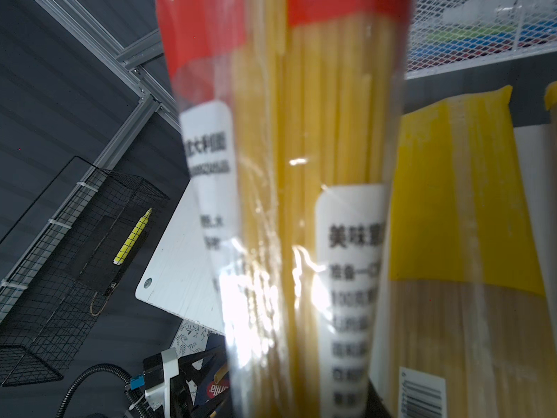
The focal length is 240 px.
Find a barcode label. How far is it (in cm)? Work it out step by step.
Location: (422, 400)
Edges: (398, 394), (445, 394)
Size in pixels = 445 - 398 = 47 px
Real size: about 2.3 cm
Depth = focal length * real size / size in pixels = 240 * 2.3 / 47 = 11.7 cm
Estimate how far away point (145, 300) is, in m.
0.294
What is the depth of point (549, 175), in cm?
15.9
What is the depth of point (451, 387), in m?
0.114
